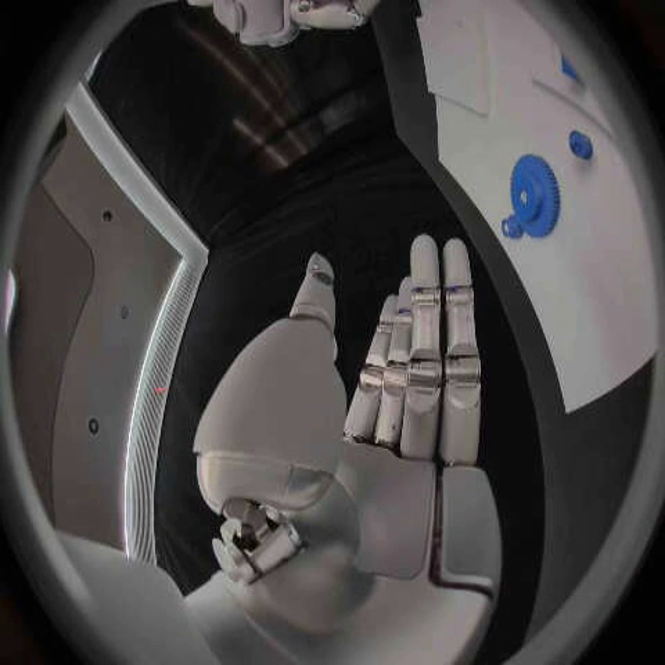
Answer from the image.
The spot at pixel (193,244) has a depth from the camera of 1.512 m.
Between the spot at pixel (269,173) and the spot at pixel (341,215), the object deeper in the scene is the spot at pixel (269,173).
The spot at pixel (229,311) has a depth from the camera of 1.158 m.
The camera sees the spot at pixel (198,366) at a depth of 1.171 m.
Measured point to point, the spot at pixel (269,173) and the spot at pixel (241,277) are 0.623 m apart.
The camera is separated from the spot at pixel (241,277) by 1.198 m.
The distance from the camera to the spot at pixel (229,356) is 1.019 m.
The distance from the spot at pixel (229,356) to the spot at pixel (229,311) is 0.283 m.
